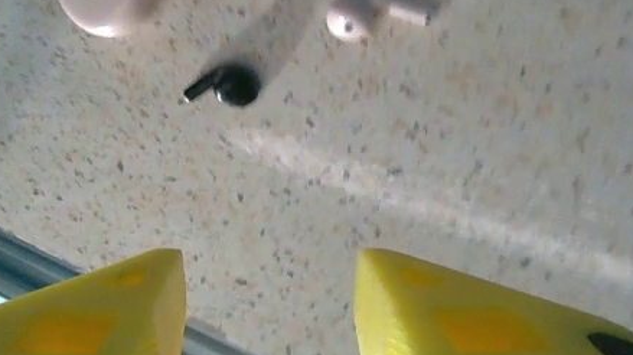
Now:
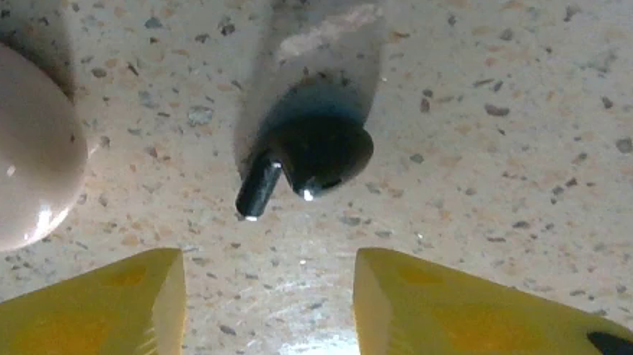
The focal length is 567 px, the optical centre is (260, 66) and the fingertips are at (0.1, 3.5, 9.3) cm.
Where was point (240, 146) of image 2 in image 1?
[207, 65]
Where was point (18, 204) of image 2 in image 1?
[112, 12]
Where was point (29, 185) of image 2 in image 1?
[123, 9]
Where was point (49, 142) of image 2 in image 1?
[143, 1]
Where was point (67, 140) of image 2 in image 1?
[146, 8]
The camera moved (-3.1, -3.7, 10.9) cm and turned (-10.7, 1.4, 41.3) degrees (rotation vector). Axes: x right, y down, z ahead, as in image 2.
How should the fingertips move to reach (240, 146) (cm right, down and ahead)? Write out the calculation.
In image 1: (207, 65)
Lens distortion: small
Corrected for the turn = (207, 65) rotated by (10.7, -1.4, -41.3) degrees = (169, 8)
Parallax in y = 8 − 146 = -138 px
Pixels from centre = 8 − 66 = -58 px
Depth = (focal length × move down − pixels from centre × move ahead) ÷ parallax = (567 × (-3.7) − (-58) × 10.9) ÷ (-138) = (-2097.9 − (-632.2)) ÷ (-138) = -1465.7 ÷ (-138) = 10.6 cm
Right of the camera = (x − centre x) × depth ÷ focal length = (240 − 260) × 10.6 ÷ 567 = -0.4 cm
Down from the camera = (y − centre y) × depth ÷ focal length = (146 − 66) × 10.6 ÷ 567 = 1.5 cm
Offset = (right, down, depth) − fingertips = (-0.4, 1.5, 10.6) − (0.1, 3.5, 9.3) = (-0.5, -2.0, 1.3) cm
Between the fingers? no
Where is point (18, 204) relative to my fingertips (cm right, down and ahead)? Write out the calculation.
In image 1: (112, 12)
Lens distortion: small
Corrected for the turn = (112, 12) rotated by (10.7, -1.4, -41.3) degrees = (60, 31)
Parallax in y = 31 − 204 = -173 px
Pixels from centre = 31 − 66 = -35 px
Depth = (focal length × move down − pixels from centre × move ahead) ÷ parallax = (567 × (-3.7) − (-35) × 10.9) ÷ (-173) = (-2097.9 − (-381.5)) ÷ (-173) = -1716.4 ÷ (-173) = 9.9 cm
Right of the camera = (x − centre x) × depth ÷ focal length = (18 − 260) × 9.9 ÷ 567 = -4.2 cm
Down from the camera = (y − centre y) × depth ÷ focal length = (204 − 66) × 9.9 ÷ 567 = 2.4 cm
Offset = (right, down, depth) − fingertips = (-4.2, 2.4, 9.9) − (0.1, 3.5, 9.3) = (-4.3, -1.1, 0.6) cm
Between the fingers? maybe
